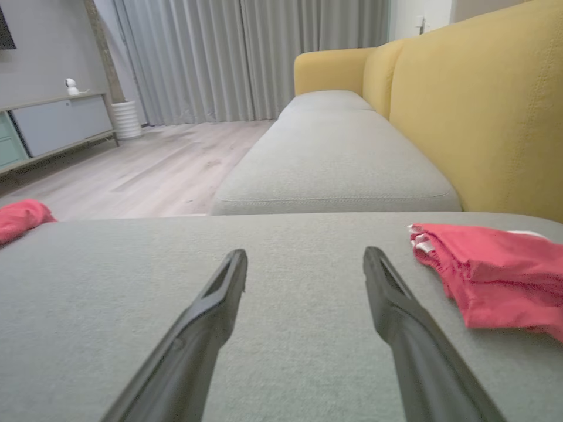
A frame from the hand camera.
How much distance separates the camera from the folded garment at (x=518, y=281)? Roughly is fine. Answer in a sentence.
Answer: The photo places the folded garment at (x=518, y=281) at a depth of 8 inches.
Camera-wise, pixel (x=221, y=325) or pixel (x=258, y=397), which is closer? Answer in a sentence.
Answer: Comparing pixel (x=221, y=325) and pixel (x=258, y=397), the smaller distance from the camera belongs to pixel (x=221, y=325).
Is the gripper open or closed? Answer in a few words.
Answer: It is open.
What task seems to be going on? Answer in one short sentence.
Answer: The robot seems to be tidying or picking up cloth items from a sofa.
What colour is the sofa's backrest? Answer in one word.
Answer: Yellow
